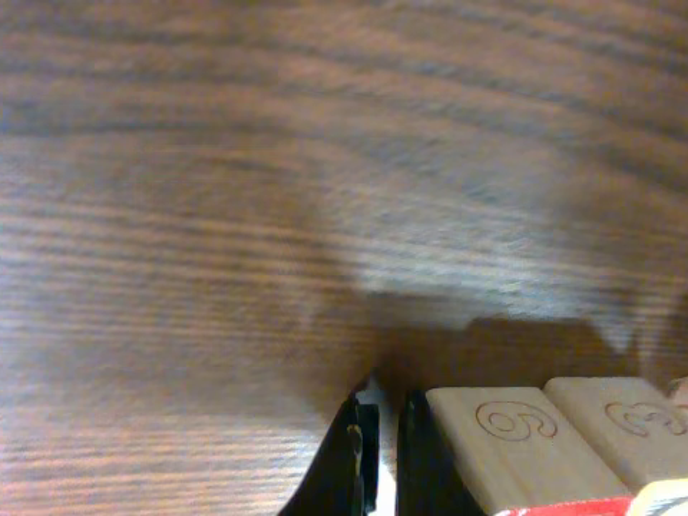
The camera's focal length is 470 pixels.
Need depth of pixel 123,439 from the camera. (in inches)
About 3.5 in from the camera.
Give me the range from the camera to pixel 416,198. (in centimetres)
That's 8.1 cm.
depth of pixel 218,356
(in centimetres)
Looks like 8.5 cm.
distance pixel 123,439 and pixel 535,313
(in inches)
It's about 3.3 in.
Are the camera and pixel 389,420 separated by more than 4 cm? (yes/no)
yes
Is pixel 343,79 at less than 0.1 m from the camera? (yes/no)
yes
